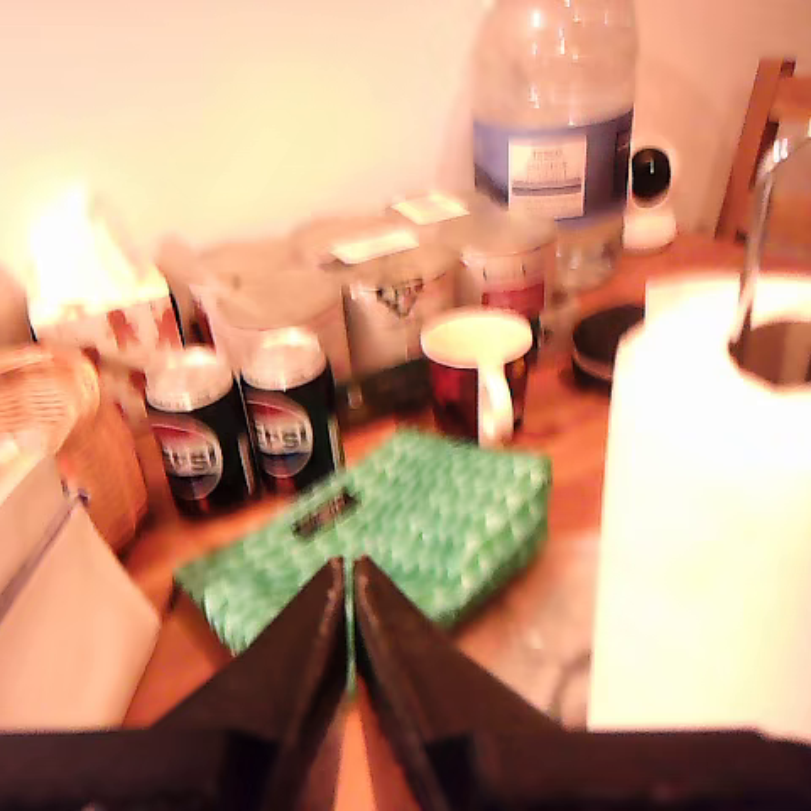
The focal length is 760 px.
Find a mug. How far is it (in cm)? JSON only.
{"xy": [477, 347], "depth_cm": 59.4}
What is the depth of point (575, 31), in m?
0.69
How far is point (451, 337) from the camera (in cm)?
59.9
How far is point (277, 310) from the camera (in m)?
0.58
